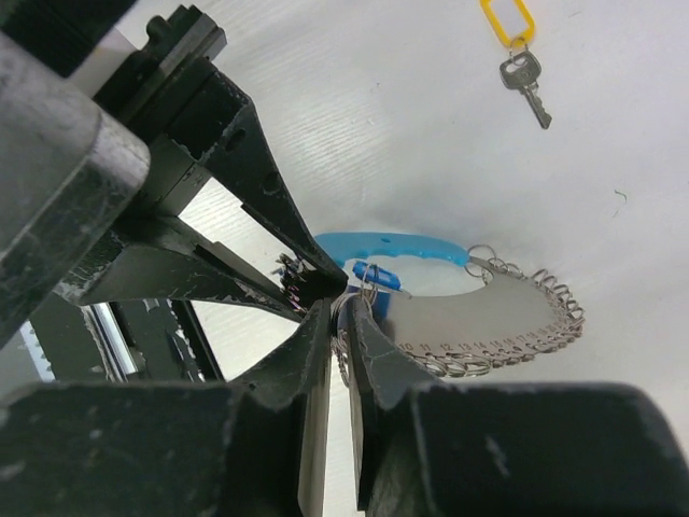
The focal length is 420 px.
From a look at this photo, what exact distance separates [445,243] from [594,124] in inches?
4.91

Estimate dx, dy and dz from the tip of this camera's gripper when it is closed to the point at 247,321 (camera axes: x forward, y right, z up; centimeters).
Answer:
(16.1, -7.0, -2.9)

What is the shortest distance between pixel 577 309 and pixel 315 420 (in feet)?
0.825

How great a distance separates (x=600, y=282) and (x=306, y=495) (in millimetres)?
273

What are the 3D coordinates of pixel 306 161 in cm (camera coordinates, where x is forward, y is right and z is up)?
(29.8, -2.7, 7.0)

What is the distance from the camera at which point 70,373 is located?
324 mm

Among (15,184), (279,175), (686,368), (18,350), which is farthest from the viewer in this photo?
(18,350)

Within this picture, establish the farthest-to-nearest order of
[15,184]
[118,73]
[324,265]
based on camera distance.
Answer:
[324,265]
[118,73]
[15,184]

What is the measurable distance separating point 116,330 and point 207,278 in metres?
0.223

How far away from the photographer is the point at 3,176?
0.161ft

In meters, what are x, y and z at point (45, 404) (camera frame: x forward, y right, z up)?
(0.033, -0.024, -0.011)

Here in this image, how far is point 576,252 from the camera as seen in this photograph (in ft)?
0.917

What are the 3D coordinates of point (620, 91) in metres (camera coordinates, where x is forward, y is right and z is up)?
(0.272, 0.181, 0.110)

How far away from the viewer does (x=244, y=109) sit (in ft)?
0.346

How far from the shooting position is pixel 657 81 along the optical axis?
269 mm

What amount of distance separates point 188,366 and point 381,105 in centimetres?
23.7

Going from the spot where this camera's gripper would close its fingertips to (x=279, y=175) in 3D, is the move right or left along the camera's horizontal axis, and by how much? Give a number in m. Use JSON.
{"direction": "left", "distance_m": 0.020}

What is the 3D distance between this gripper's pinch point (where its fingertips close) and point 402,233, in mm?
153

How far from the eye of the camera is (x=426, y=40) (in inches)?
11.21

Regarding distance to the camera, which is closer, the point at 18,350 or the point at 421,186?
the point at 421,186

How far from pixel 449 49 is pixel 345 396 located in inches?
9.96

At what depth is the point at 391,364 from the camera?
8.8cm

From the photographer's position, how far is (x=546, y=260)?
28.2 centimetres

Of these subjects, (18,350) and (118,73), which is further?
(18,350)

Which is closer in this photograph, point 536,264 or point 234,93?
point 234,93

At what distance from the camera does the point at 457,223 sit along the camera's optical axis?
288 mm

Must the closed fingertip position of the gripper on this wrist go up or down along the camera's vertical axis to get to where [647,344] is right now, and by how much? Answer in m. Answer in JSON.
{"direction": "down", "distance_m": 0.039}
